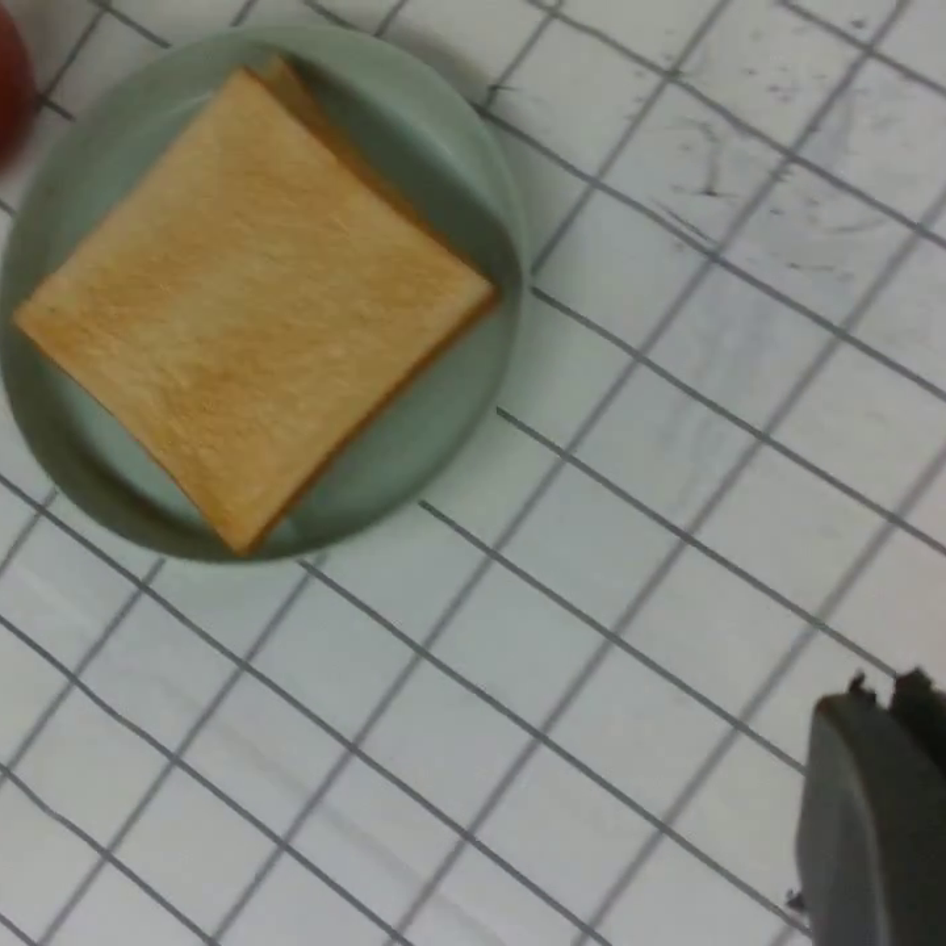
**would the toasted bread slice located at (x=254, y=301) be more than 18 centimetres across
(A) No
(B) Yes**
A

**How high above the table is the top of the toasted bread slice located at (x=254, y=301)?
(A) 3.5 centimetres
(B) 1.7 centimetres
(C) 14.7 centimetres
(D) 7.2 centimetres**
A

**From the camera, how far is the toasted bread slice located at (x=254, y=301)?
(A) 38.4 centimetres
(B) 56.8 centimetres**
A

